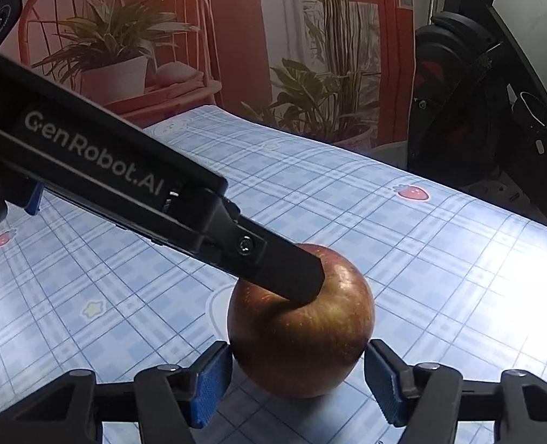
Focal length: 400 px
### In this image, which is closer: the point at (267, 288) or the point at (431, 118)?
The point at (267, 288).

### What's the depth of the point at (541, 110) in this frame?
58.2 cm.

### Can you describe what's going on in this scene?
A black gripper reaches over a shiny, reddish-brown round object resting on a pale blue and white patterned table covering. Behind it are leafy potted plants and reddish-brown furniture or woodwork, with a large black object at the upper right. Bright light washes out part of the right side of the table.

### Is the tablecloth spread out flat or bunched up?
The tablecloth is spread out flat.

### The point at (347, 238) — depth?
26.8 cm.

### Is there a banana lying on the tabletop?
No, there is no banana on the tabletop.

